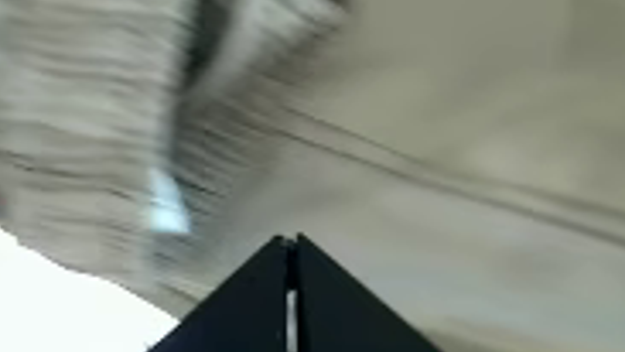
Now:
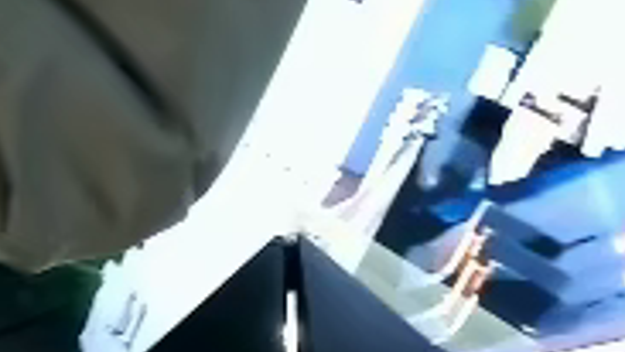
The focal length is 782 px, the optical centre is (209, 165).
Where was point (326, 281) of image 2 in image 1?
on the gripper
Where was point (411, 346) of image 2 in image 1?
on the gripper
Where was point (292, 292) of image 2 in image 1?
on the gripper
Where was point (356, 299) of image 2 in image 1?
on the gripper
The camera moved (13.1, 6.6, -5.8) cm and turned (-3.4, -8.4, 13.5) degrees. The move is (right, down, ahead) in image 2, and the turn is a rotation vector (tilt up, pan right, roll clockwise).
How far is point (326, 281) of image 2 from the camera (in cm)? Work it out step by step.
In image 1: it moves with the camera, so can't triangulate
Depth by eye ≈ 14.1 cm
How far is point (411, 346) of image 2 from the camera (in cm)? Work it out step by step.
In image 1: it moves with the camera, so can't triangulate
Depth by eye ≈ 11.5 cm
